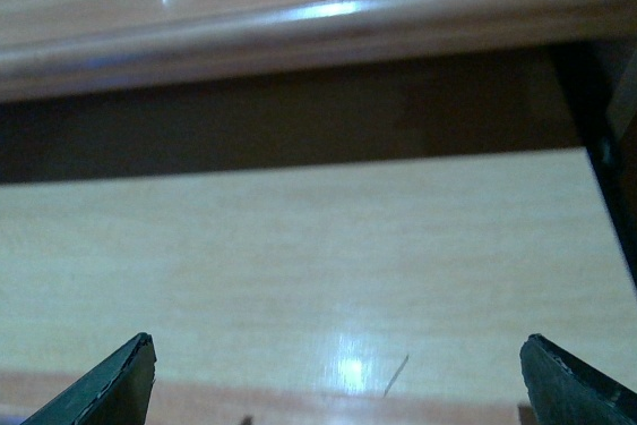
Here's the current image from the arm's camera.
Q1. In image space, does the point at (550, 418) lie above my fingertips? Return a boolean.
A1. false

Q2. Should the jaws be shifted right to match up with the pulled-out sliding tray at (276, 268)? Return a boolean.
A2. false

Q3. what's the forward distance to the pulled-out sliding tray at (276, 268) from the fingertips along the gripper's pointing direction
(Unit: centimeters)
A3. about 8.5 centimeters

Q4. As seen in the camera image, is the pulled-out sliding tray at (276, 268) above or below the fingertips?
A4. above

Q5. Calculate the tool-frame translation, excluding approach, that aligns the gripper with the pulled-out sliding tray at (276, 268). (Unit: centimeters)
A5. 1.7 centimeters to the left, then 3.2 centimeters down

